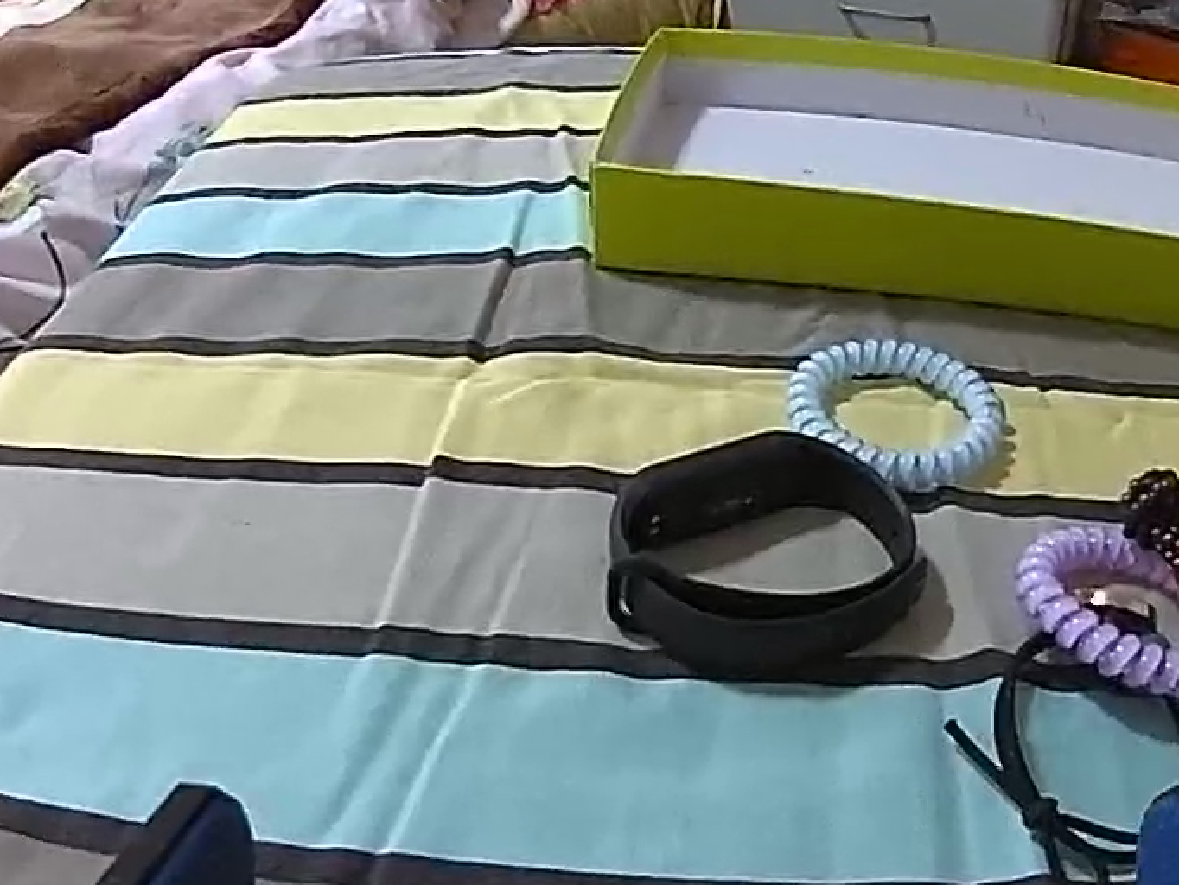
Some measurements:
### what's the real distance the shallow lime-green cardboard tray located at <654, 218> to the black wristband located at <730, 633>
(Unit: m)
0.149 meters

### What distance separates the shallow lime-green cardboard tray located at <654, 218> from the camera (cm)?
30.1 centimeters

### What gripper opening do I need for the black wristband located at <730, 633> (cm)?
6.8 centimeters

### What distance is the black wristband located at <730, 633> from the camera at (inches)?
7.7 inches

